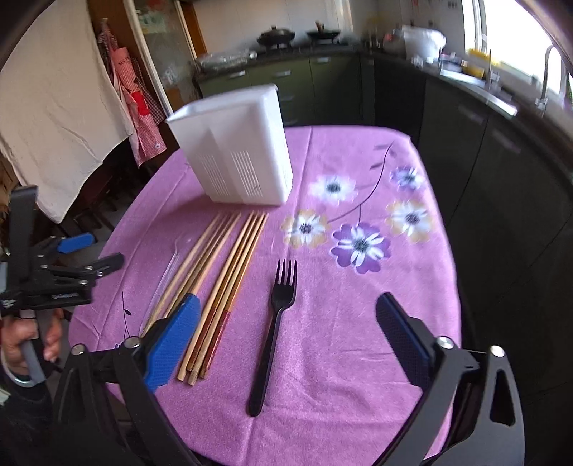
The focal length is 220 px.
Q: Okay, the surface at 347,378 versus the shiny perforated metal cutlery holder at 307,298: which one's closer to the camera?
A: Shiny perforated metal cutlery holder not found
Q: Between the fork at 275,322 and the surface at 326,163, which is nearer the lens?
A: The fork at 275,322
Q: What distance separates the chopsticks at 218,280 from the camera? A rough figure will do.
A: 255 mm
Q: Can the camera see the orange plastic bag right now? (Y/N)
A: N
Q: Between the surface at 143,213 and the surface at 283,244, what's closest to the camera?
A: The surface at 283,244
